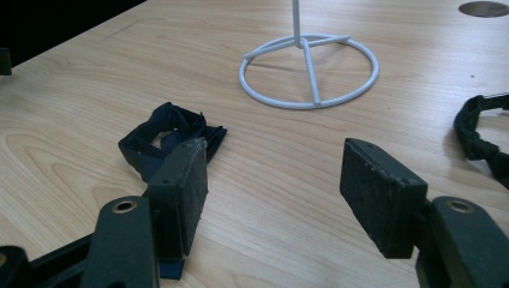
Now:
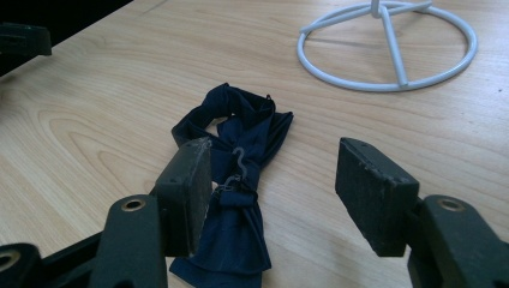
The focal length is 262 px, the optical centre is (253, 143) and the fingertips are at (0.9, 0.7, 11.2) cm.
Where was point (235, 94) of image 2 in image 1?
[176, 111]
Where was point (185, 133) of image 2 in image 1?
[132, 145]
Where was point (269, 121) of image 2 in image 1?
[199, 134]
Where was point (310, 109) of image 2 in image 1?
[242, 124]
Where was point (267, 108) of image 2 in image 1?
[199, 123]
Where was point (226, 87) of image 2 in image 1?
[168, 105]
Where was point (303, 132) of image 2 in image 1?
[234, 143]
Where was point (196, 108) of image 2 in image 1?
[143, 124]
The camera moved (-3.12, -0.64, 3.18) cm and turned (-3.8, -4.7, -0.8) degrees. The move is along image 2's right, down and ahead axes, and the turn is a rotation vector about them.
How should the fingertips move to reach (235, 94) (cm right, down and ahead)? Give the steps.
Same point in image 1: (176, 111)
Lens distortion: small
Without the rotation = (176, 111) rotated by (3.8, 4.7, 0.8) degrees = (199, 93)
Parallax in x = 199 − 235 = -36 px
Pixels from centre = 199 − 253 = -54 px
Depth = (focal length × move right − pixels from centre × move ahead) ÷ parallax = (262 × (-3.12) − (-54) × 3.18) ÷ (-36) = (-817.44 − (-171.72)) ÷ (-36) = -645.72 ÷ (-36) = 17.9 cm
Right of the camera = (x − centre x) × depth ÷ focal length = (235 − 253) × 17.9 ÷ 262 = -1.2 cm
Down from the camera = (y − centre y) × depth ÷ focal length = (94 − 143) × 17.9 ÷ 262 = -3.3 cm
From the fingertips = (right, down, depth) − fingertips = (-1.2, -3.3, 17.9) − (0.9, 0.7, 11.2) = (-2.1, -4.0, 6.7) cm
Between the fingers? no
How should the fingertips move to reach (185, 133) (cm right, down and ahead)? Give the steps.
Same point in image 1: (132, 145)
Lens distortion: small
Without the rotation = (132, 145) rotated by (3.8, 4.7, 0.8) degrees = (157, 126)
Parallax in x = 157 − 185 = -28 px
Pixels from centre = 157 − 253 = -96 px
Depth = (focal length × move right − pixels from centre × move ahead) ÷ parallax = (262 × (-3.12) − (-96) × 3.18) ÷ (-28) = (-817.44 − (-305.28)) ÷ (-28) = -512.16 ÷ (-28) = 18.3 cm
Right of the camera = (x − centre x) × depth ÷ focal length = (185 − 253) × 18.3 ÷ 262 = -4.7 cm
Down from the camera = (y − centre y) × depth ÷ focal length = (133 − 143) × 18.3 ÷ 262 = -0.7 cm
From the fingertips = (right, down, depth) − fingertips = (-4.7, -0.7, 18.3) − (0.9, 0.7, 11.2) = (-5.6, -1.4, 7.1) cm
Between the fingers? no
